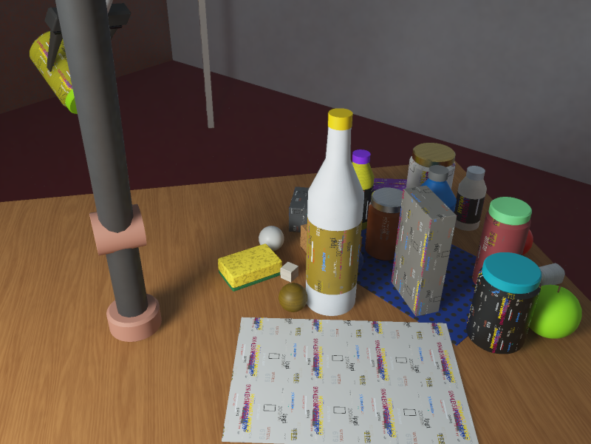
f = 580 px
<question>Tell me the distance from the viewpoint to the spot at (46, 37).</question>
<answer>approximately 105 centimetres</answer>
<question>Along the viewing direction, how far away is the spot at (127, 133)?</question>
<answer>approximately 352 centimetres</answer>
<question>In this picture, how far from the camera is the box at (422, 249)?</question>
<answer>approximately 79 centimetres</answer>
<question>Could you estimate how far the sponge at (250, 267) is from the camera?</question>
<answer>approximately 90 centimetres</answer>
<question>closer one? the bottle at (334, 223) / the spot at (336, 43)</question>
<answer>the bottle at (334, 223)</answer>
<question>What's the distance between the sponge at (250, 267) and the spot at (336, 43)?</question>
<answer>approximately 302 centimetres</answer>
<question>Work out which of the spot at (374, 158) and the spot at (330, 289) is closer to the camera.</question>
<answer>the spot at (330, 289)</answer>
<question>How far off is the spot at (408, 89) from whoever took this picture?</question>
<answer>approximately 348 centimetres</answer>
